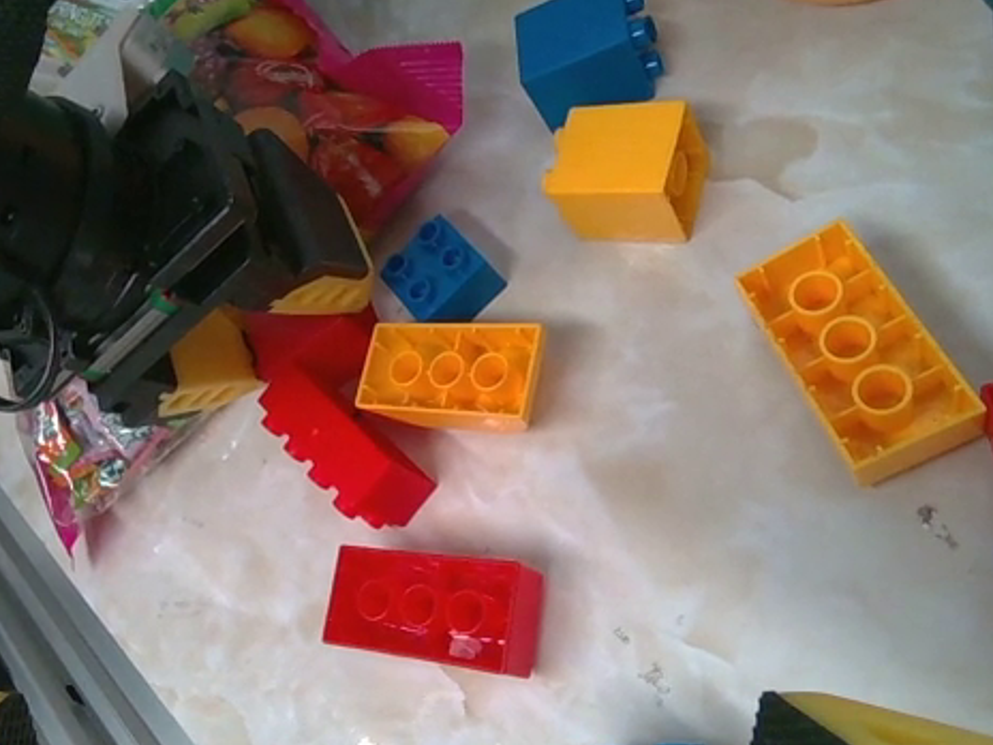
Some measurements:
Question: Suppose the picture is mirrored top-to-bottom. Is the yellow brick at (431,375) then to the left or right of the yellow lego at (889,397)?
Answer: left

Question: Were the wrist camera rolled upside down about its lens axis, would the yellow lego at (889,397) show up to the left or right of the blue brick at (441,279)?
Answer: left

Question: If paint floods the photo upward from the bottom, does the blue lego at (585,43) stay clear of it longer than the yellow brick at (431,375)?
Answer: yes

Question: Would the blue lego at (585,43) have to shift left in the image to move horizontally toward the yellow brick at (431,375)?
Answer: yes

